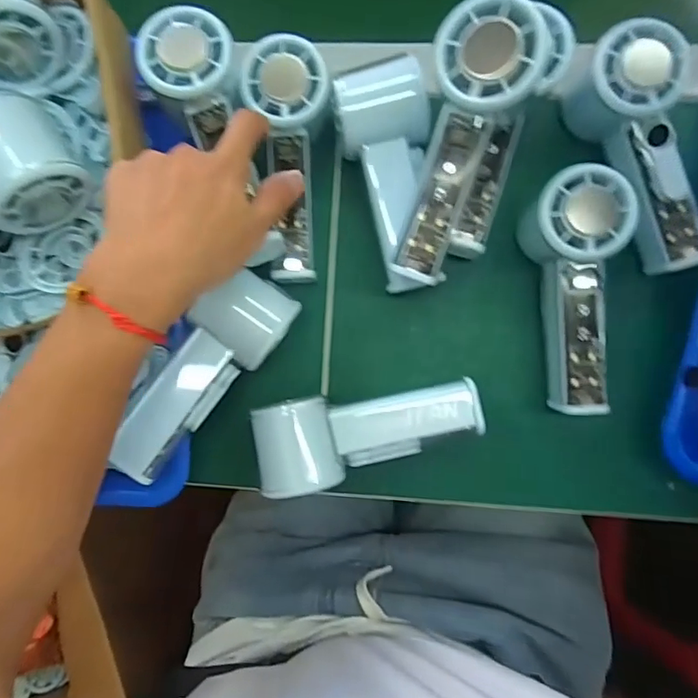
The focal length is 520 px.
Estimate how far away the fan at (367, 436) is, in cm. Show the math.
Endpoints: (257, 456), (482, 411)
Actual span ≈ 15.7 cm
Span in pixels = √((482 - 257)² + (456 - 411)²) = 229 px
Distance = focal length × actual span / span in pixels = 520 × 15.7 / 229 = 35.7 cm
